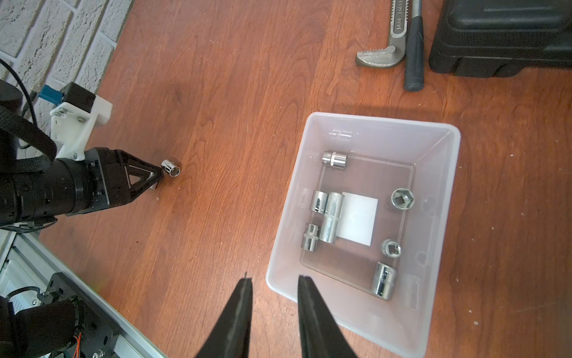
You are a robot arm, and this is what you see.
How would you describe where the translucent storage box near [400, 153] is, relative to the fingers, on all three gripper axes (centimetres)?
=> Looks like 11.7 centimetres to the right, 2.0 centimetres up and 11.9 centimetres forward.
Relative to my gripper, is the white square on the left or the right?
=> Right, judging by the image.
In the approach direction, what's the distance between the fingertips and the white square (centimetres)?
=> 11.6 centimetres.
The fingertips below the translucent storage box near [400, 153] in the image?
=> Yes.
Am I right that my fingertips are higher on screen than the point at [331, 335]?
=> Yes.
